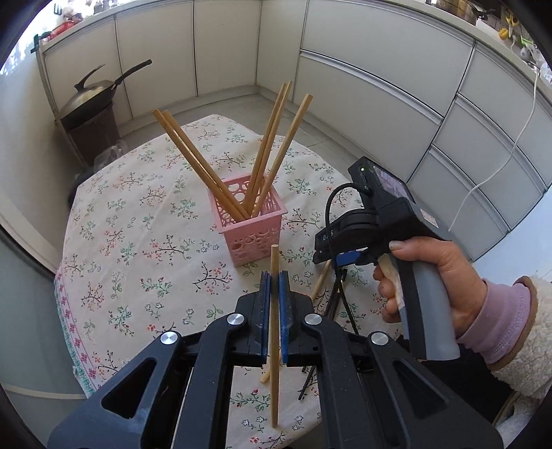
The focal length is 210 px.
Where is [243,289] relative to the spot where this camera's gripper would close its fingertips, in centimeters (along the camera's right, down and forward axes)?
(-4.4, 5.2, 14.9)

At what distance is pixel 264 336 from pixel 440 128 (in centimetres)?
77.3

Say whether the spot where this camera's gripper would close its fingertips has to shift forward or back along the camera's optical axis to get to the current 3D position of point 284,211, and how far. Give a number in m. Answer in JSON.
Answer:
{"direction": "forward", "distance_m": 0.103}

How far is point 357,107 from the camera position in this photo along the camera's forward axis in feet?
2.406

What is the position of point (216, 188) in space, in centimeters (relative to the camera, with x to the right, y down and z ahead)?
(-7.0, -4.4, 23.8)

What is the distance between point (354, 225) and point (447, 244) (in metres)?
0.090

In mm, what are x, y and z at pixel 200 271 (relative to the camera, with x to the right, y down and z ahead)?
(-108, 66, 286)

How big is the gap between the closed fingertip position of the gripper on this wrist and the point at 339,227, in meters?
0.097

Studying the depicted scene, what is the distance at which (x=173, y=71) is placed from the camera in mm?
819

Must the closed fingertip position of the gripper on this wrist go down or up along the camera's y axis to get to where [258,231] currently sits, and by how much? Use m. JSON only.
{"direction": "up", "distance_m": 0.028}

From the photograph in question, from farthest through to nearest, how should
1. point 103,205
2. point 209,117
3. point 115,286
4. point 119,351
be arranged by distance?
1. point 209,117
2. point 103,205
3. point 115,286
4. point 119,351

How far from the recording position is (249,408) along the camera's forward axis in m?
0.187

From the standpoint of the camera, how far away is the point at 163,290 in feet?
0.862

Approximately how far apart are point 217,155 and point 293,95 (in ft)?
2.739

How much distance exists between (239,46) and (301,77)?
0.459m

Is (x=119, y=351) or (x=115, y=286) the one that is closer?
(x=119, y=351)

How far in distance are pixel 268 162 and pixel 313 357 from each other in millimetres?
412

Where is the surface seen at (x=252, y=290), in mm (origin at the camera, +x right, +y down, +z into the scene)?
(-33, 88, 280)

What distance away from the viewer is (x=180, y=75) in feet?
2.838

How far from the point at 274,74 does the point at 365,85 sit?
609 millimetres

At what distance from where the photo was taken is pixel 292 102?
1033 mm

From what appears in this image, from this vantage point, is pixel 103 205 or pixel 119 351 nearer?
pixel 119 351

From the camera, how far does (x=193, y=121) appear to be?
1017mm

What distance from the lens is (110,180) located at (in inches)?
14.14

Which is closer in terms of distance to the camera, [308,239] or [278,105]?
[278,105]

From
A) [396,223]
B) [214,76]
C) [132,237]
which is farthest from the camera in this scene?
[214,76]

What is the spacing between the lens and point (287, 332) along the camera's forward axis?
0.072 metres
